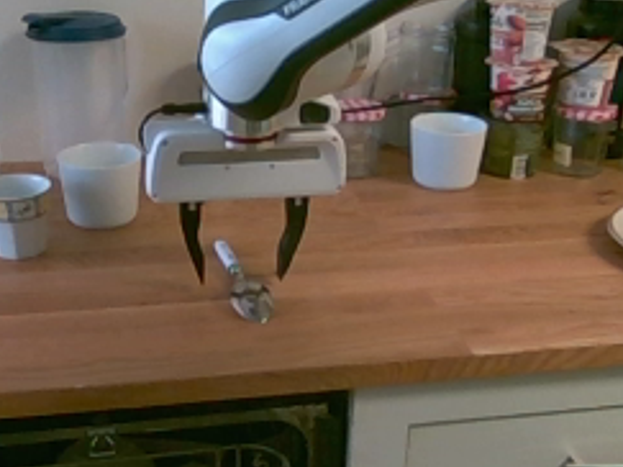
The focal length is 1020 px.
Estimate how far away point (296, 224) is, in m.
1.052
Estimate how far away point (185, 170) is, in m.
0.998
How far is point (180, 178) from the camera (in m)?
1.001
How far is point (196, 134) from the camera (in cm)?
98.3
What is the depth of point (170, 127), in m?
0.985
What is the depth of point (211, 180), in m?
1.007
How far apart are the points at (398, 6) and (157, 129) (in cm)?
32.4
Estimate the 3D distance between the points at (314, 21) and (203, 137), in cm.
24.2
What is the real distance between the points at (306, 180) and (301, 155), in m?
0.027
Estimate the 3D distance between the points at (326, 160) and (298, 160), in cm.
2.8
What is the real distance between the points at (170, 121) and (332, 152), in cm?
16.2
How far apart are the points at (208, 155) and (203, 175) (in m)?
0.021
